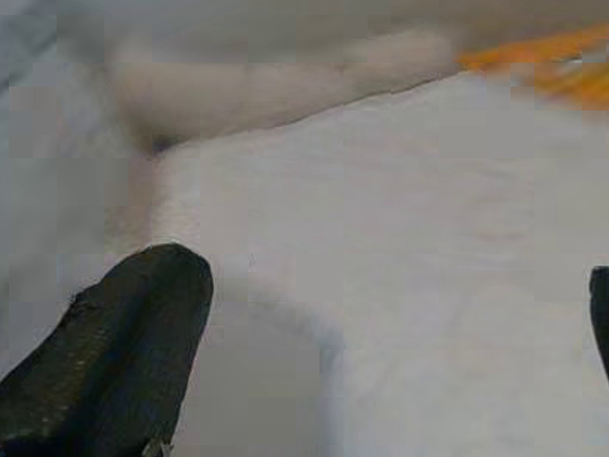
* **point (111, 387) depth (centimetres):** 6.7
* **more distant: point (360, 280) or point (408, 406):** point (360, 280)
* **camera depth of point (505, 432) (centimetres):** 42.2
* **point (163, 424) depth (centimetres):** 8.2
